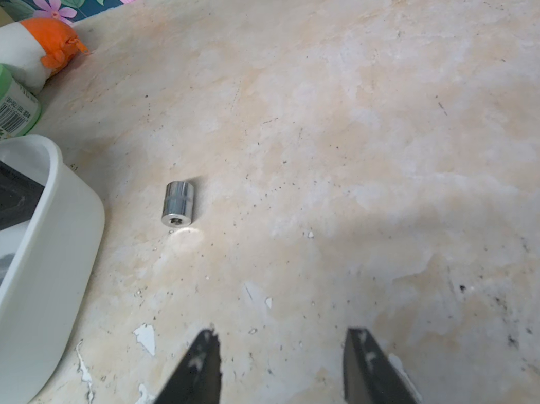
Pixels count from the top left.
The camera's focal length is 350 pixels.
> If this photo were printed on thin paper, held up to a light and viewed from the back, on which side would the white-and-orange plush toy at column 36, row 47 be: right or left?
right
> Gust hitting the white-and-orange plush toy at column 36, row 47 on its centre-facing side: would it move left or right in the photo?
left
